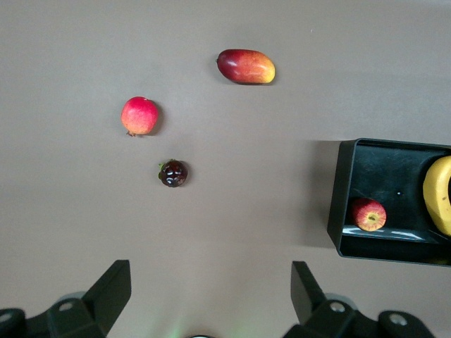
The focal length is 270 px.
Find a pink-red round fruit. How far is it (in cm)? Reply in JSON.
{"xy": [139, 116], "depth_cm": 55.8}
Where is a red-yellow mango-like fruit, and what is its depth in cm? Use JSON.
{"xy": [246, 67], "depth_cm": 54.5}
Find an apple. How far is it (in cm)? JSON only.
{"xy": [368, 215], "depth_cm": 57.1}
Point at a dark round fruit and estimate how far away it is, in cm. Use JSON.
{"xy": [174, 174], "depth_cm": 59.3}
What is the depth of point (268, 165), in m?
0.629
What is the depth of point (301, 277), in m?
0.131
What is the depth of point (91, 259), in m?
0.687
